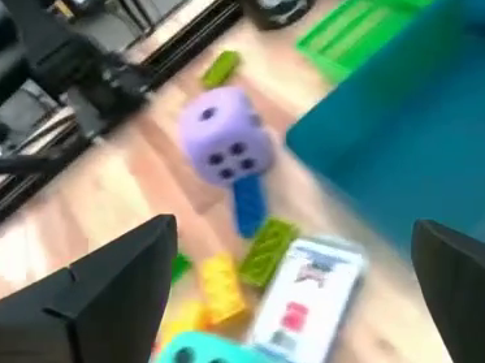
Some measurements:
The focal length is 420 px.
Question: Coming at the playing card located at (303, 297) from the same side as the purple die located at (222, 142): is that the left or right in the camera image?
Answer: left

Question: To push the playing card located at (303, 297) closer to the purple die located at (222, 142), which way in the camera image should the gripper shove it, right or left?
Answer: left

